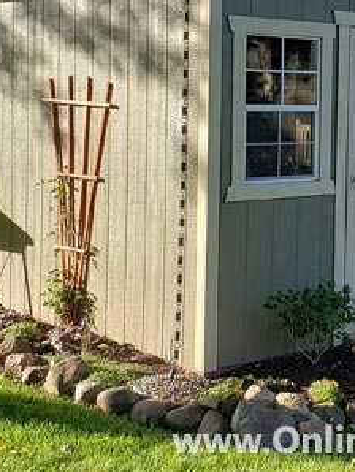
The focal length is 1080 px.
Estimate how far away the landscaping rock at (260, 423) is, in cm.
564.8
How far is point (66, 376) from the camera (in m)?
6.26
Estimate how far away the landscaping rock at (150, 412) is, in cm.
577.0
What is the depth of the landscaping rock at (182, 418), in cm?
570.3
